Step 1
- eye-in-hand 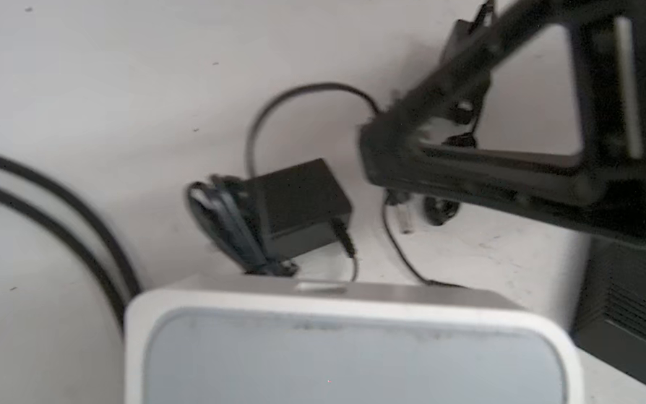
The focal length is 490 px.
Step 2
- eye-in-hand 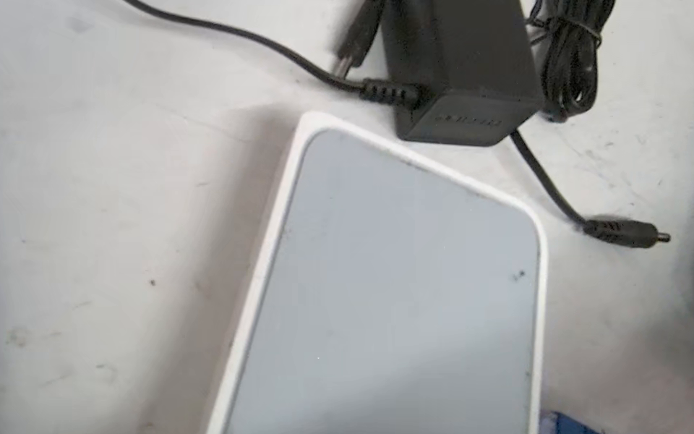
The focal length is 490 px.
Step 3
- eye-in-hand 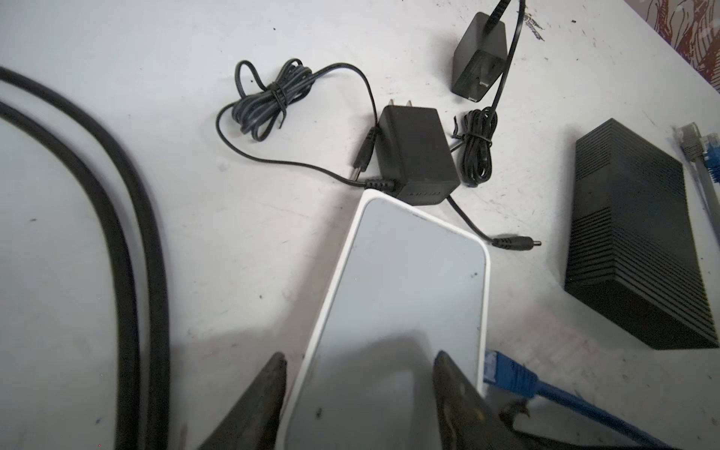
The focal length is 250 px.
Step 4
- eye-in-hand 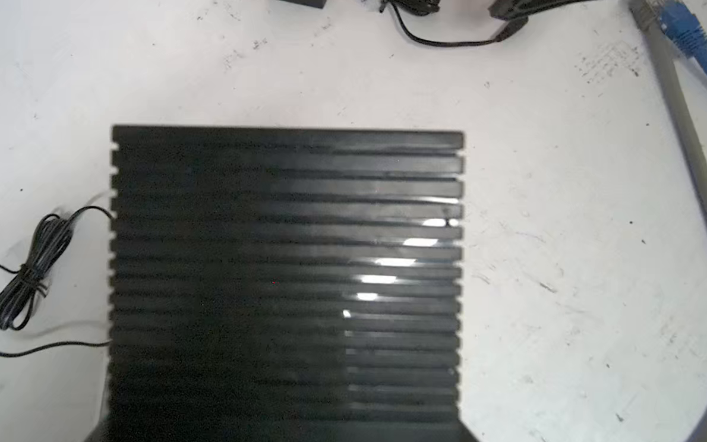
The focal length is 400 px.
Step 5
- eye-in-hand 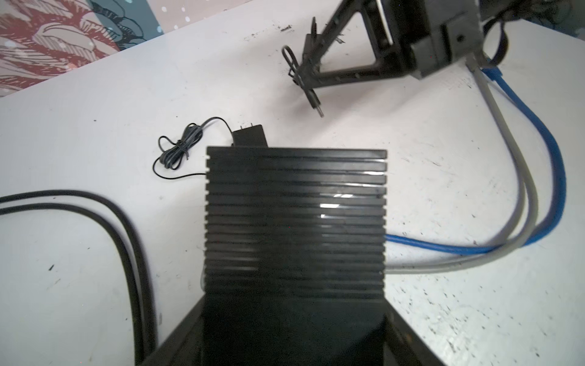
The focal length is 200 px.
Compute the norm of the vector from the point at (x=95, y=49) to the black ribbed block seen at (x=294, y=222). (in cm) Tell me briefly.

approx 52.8 centimetres

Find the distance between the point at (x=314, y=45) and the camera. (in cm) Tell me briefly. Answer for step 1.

Looks like 34.1 centimetres.

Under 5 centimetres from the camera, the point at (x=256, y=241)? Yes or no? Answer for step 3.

no

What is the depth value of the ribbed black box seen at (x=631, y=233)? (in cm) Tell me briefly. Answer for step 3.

15.1 centimetres from the camera.

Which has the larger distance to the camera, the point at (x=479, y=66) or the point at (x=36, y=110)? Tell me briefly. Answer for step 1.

I think the point at (x=36, y=110).

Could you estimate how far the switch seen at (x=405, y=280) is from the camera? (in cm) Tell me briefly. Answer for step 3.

I'd estimate 10.8 centimetres.

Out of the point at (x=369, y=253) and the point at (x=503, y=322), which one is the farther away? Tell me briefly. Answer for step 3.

The point at (x=503, y=322) is the more distant one.

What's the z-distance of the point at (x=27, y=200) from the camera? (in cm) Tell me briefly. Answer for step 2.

It's 10.5 centimetres away.

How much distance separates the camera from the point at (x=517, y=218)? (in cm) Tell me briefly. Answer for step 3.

It's roughly 16.9 centimetres from the lens.

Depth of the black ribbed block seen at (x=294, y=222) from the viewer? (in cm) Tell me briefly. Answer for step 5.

The depth is 7.1 centimetres.

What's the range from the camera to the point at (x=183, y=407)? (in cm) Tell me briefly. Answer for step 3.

Estimated at 9.2 centimetres.

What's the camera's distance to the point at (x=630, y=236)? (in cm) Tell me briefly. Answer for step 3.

Estimated at 14.9 centimetres.

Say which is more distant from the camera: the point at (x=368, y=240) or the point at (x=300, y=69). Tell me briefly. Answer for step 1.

Farther: the point at (x=300, y=69)

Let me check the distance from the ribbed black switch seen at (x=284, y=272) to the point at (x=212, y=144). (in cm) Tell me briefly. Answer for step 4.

About 2.5 centimetres, straight-line.

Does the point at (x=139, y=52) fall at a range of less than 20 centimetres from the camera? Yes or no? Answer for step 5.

no

